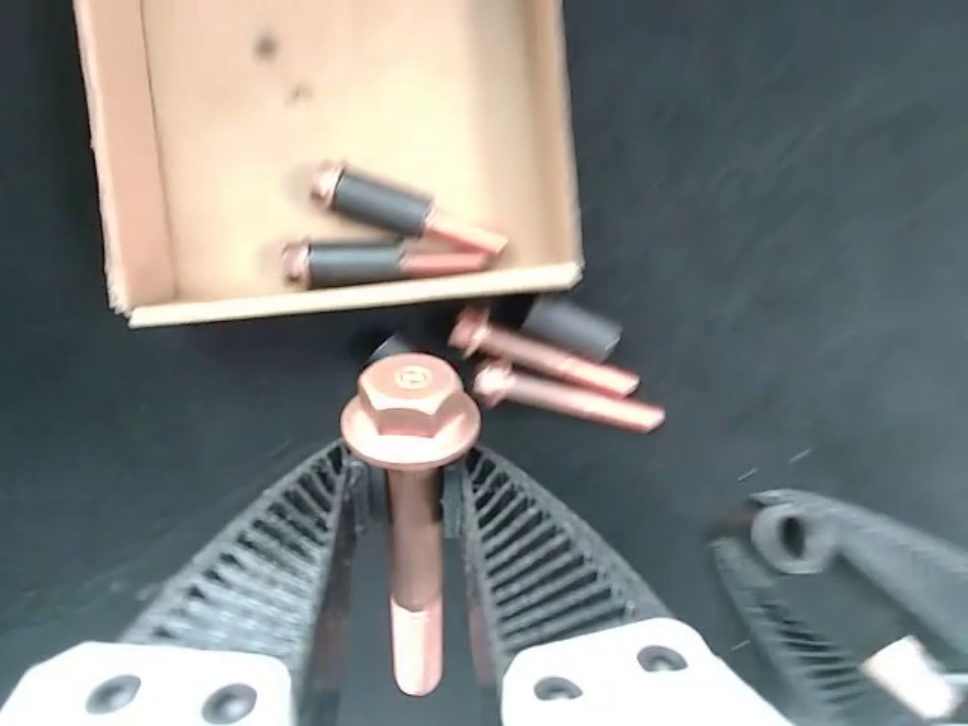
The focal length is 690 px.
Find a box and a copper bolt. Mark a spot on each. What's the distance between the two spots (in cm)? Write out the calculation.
Box: pixel (220, 99), depth ≈ 25.2 cm
Copper bolt: pixel (472, 333), depth ≈ 24.8 cm
Offset in the image plane ≈ 12.6 cm
Depth offset = 25.2 − 24.8 = 0.4 cm
Straight-line distance = √(offset in the image plane² + depth offset²) = √(12.6² + 0.4²) = 12.6 cm
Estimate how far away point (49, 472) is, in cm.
26.2
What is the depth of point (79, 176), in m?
0.260
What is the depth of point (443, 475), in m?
0.119
